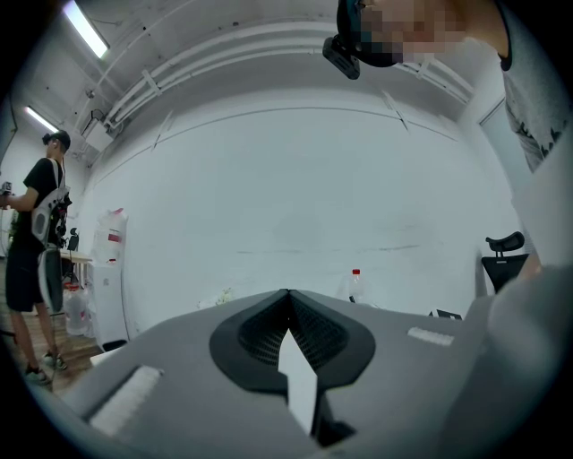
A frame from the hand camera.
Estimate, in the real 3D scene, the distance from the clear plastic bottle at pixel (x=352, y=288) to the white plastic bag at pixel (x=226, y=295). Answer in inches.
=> around 22.3 inches
